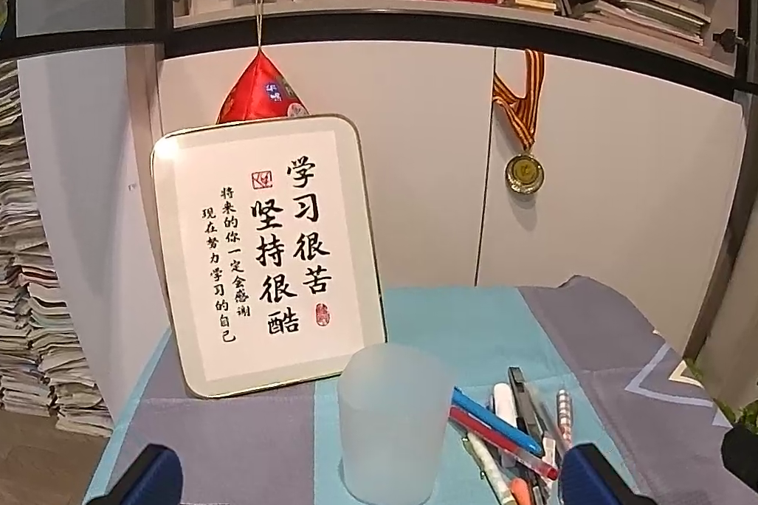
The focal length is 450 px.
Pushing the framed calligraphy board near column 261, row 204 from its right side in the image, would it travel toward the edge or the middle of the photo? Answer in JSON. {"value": "the edge"}
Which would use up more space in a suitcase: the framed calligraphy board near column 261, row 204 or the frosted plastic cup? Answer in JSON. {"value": "the framed calligraphy board"}
